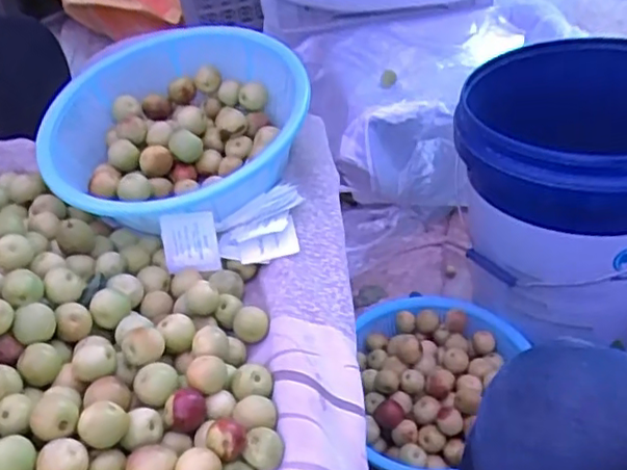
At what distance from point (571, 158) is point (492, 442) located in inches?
15.31

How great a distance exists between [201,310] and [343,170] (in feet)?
2.003

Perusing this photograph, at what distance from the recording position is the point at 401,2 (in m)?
1.407

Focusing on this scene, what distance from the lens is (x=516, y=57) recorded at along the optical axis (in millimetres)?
1012

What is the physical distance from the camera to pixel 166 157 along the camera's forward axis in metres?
0.686

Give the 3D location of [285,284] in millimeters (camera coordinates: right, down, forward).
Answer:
(-25, 43, 582)

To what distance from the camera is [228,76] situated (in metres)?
0.770

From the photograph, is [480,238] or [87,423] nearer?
[87,423]

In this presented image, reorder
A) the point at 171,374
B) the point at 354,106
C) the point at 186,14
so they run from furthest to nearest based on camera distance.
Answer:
the point at 186,14, the point at 354,106, the point at 171,374

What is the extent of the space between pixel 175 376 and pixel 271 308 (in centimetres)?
10.7

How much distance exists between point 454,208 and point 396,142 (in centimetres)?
21.3

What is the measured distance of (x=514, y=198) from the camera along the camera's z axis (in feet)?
2.527

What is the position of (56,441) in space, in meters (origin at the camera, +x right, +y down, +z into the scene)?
(-0.168, 0.135, 0.432)

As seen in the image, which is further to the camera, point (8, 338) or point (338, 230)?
point (338, 230)

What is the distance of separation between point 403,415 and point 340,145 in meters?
0.484

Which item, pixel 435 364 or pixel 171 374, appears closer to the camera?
pixel 171 374

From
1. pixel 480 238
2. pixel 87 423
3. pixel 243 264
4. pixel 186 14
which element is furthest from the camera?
pixel 186 14

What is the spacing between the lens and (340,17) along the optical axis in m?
1.341

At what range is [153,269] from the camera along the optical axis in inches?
23.67

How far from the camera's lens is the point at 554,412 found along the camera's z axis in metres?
0.387

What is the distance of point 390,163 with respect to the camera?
3.766 ft

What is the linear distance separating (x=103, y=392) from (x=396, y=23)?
3.681 feet

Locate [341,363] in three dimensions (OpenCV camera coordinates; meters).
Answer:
(0.023, 0.104, 0.538)
